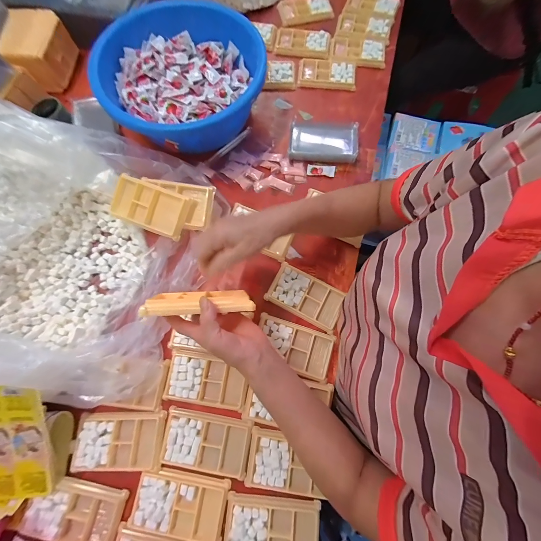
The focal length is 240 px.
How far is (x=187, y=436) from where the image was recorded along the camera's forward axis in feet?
1.247

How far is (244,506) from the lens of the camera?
353 millimetres

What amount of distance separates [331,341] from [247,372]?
0.184 meters

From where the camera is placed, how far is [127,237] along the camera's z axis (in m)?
0.467

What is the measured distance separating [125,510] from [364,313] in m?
0.465

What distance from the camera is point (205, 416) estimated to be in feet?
1.270

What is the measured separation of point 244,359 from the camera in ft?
0.960

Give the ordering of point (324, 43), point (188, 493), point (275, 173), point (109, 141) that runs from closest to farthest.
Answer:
point (188, 493) → point (109, 141) → point (275, 173) → point (324, 43)

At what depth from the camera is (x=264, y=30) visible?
0.609 metres

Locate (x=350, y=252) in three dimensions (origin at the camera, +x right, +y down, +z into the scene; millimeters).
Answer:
(157, -36, 468)

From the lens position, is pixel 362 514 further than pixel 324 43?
No

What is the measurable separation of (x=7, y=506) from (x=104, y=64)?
726 millimetres

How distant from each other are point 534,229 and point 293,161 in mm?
436

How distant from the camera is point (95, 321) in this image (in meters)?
0.425

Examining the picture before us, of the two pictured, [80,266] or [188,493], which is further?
[80,266]

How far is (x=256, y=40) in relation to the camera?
1.520ft

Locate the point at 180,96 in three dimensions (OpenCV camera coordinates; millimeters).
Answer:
(-180, -350, 482)

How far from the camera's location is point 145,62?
49.2 cm

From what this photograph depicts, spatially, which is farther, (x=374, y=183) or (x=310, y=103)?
(x=310, y=103)

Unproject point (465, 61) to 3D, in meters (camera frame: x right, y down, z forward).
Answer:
(0.669, -0.719, 0.822)

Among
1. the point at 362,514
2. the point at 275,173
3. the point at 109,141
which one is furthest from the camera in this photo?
the point at 275,173

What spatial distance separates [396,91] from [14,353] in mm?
1351

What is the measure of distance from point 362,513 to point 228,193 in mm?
519
